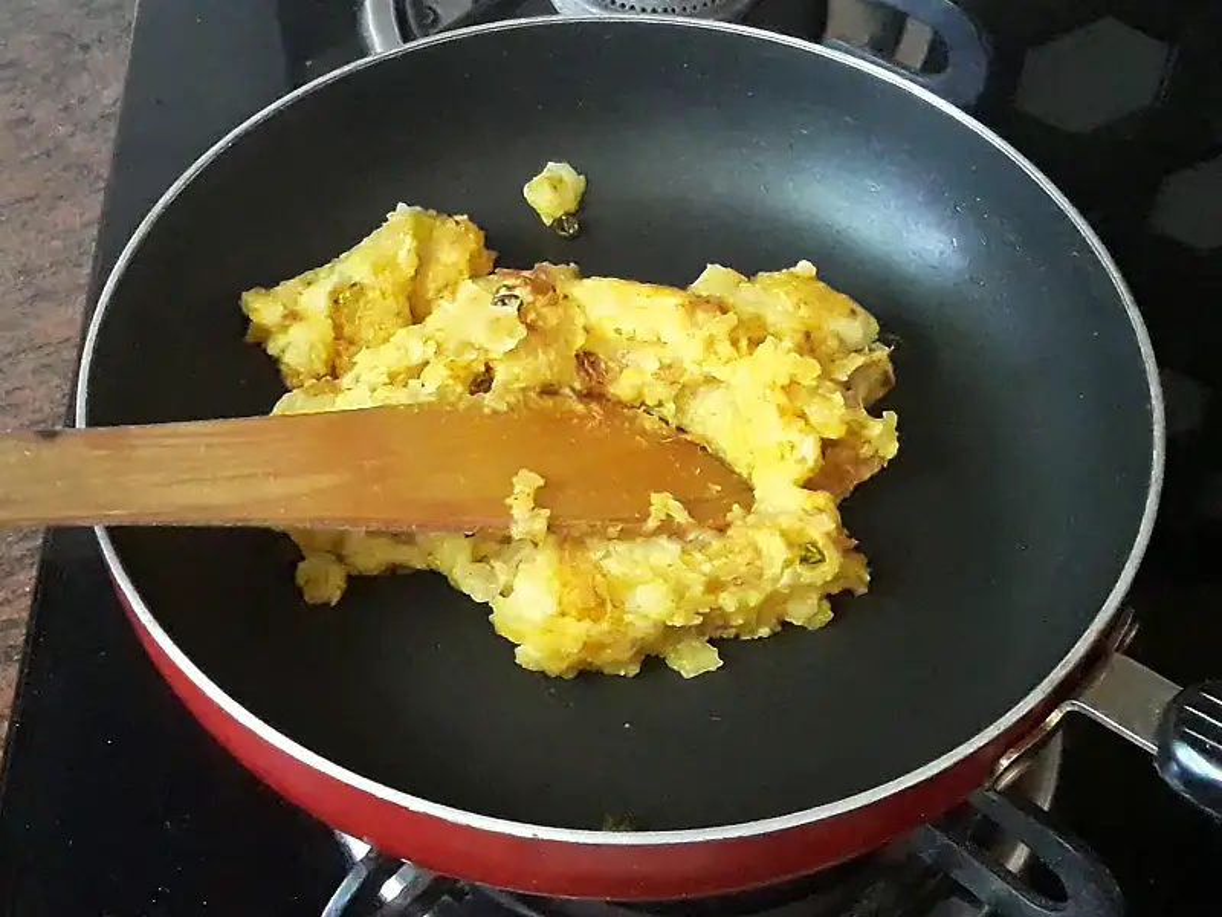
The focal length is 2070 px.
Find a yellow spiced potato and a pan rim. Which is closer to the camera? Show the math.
Yellow spiced potato: at (628, 353), depth ≈ 51.0 cm
Pan rim: at (707, 832), depth ≈ 40.0 cm
Depths: 40.0 < 51.0
Closer: pan rim
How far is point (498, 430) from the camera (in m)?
0.48
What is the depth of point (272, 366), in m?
0.51
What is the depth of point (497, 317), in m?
0.49
